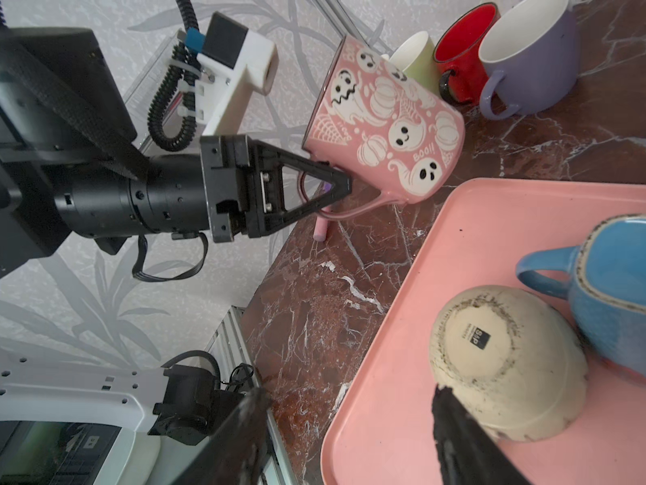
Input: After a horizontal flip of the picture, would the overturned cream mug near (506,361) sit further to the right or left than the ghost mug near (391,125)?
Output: left
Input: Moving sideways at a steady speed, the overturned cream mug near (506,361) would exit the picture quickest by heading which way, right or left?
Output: right
